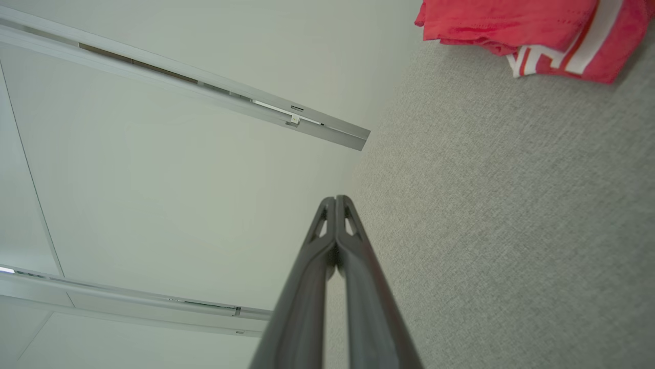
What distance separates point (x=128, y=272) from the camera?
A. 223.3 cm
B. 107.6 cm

B. 107.6 cm

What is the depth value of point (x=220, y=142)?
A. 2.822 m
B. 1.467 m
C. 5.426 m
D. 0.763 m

D. 0.763 m

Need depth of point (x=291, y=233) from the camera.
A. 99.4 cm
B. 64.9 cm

A. 99.4 cm

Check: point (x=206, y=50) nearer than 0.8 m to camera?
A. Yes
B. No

A. Yes

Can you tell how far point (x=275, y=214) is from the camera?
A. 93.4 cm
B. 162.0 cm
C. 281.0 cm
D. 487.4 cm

A. 93.4 cm

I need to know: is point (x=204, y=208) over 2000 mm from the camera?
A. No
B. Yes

A. No

